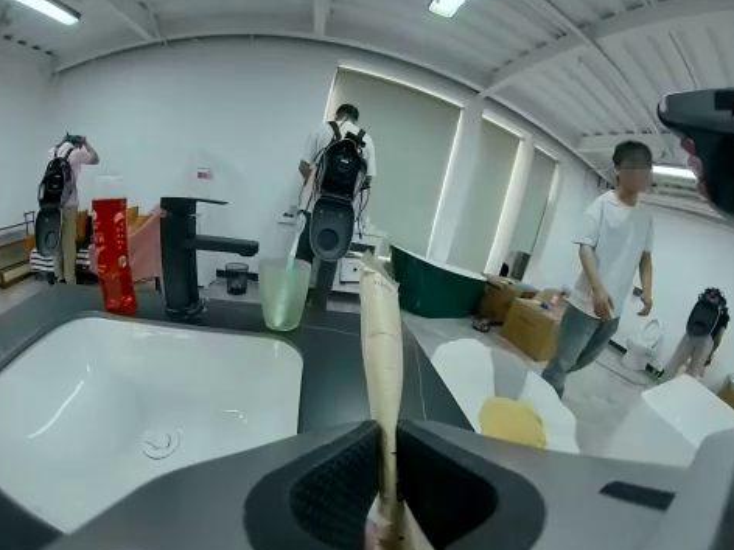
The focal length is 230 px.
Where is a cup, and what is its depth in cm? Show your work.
Location: (282, 294)
Endpoints: (260, 294), (307, 294)
Apparent size = 307 - 260 = 47 px
Physical size ~ 6.7 cm
Depth = focal length * physical size / apparent size = 230 * 6.7 / 47 = 32.8 cm
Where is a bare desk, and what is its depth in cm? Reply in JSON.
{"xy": [342, 376], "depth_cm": 28.5}
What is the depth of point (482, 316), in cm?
280.7
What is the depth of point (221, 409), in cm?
20.3
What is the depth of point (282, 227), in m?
1.879
